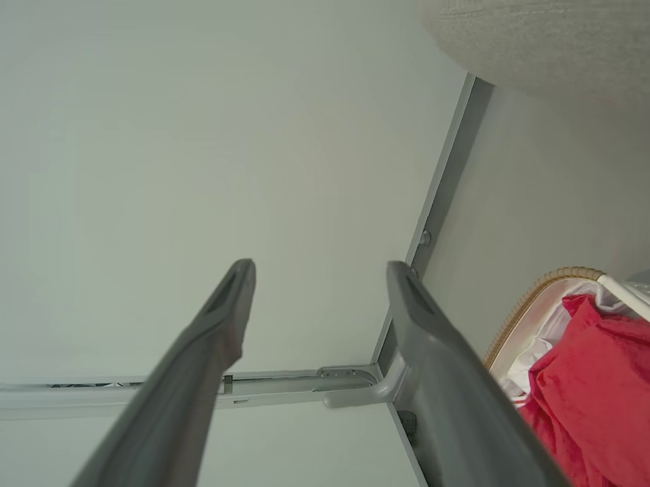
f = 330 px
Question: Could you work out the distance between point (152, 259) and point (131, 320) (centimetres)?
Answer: 17.2 centimetres

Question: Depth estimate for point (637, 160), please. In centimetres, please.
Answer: 41.4 centimetres

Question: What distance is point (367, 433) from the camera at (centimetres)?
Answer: 77.1 centimetres

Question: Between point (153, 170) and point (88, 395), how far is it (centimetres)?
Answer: 54.0 centimetres

